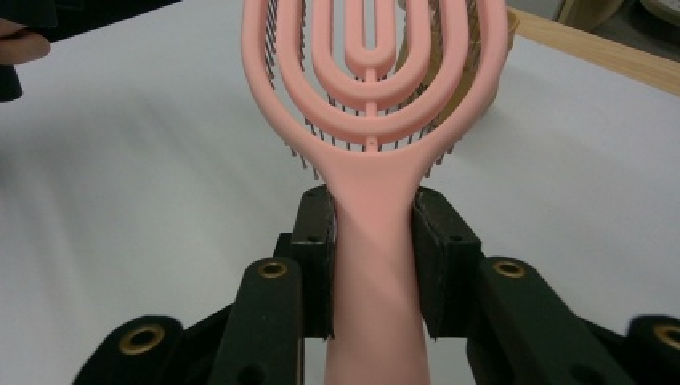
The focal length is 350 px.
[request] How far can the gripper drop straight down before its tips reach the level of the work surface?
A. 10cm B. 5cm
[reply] A.
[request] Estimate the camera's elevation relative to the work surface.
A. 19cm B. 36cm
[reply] A.
